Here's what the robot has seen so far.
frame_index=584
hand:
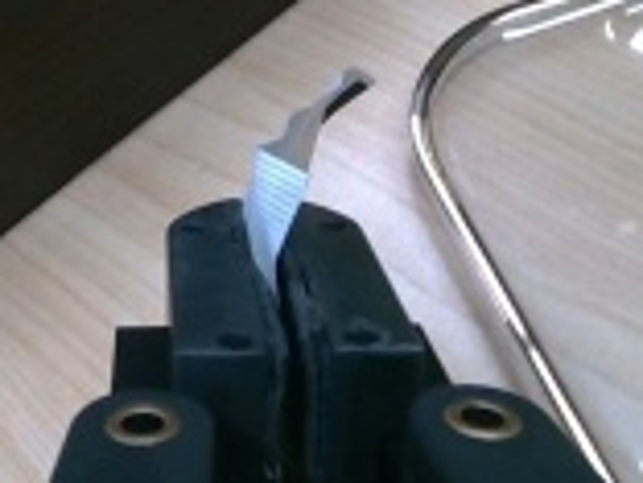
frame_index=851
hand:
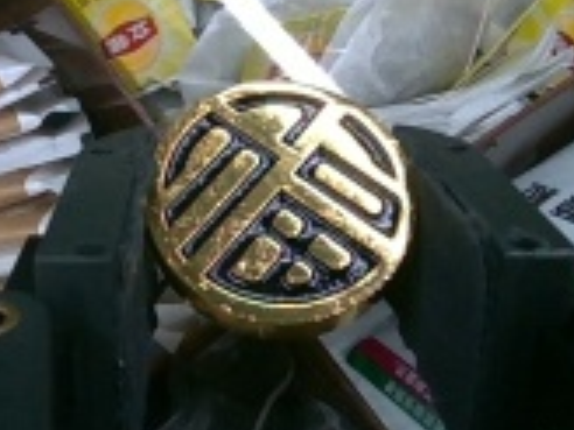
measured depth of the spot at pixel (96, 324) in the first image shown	19.1 centimeters
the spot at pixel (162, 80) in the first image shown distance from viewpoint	21.4 centimeters
